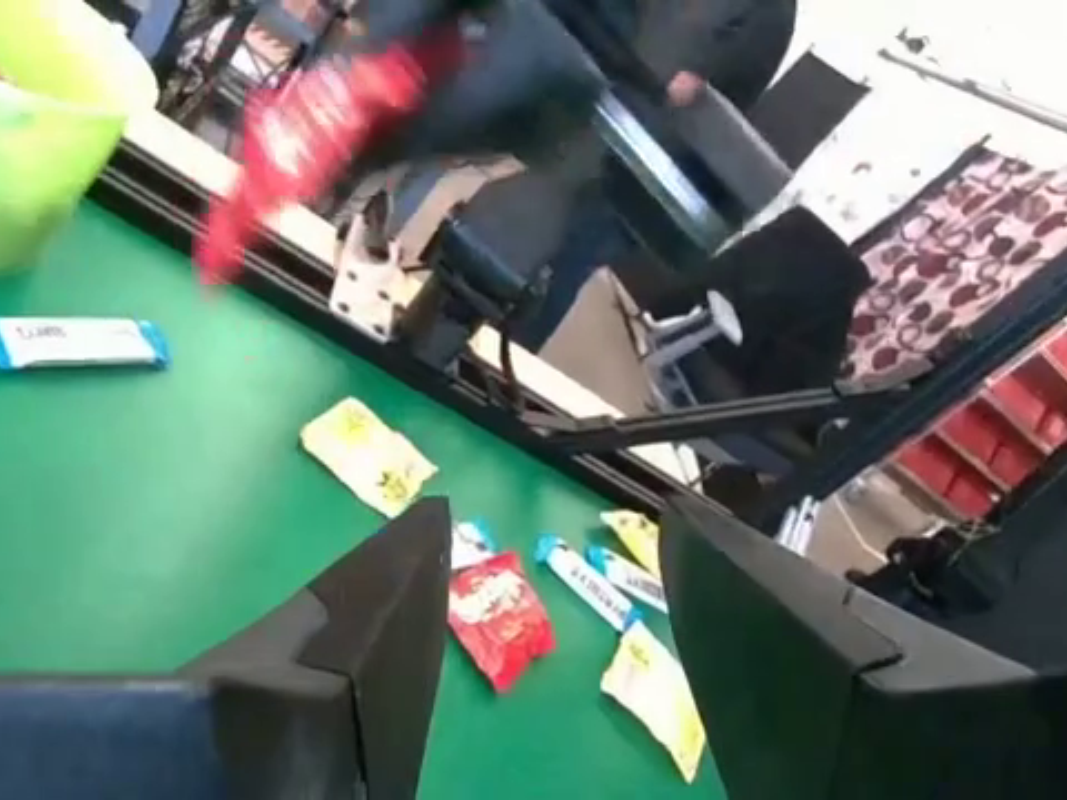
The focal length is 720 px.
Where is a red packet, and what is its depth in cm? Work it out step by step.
Location: (501, 623)
Opposite edges: (472, 567), (524, 668)
Size in pixels = √((524 - 472)² + (668 - 567)²) = 114 px
Physical size ≈ 6.6 cm
Distance = focal length · physical size / size in pixels = 720 · 6.6 / 114 = 41.7 cm
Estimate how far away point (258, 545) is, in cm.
36.3
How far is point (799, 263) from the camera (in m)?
2.27
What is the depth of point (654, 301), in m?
2.64
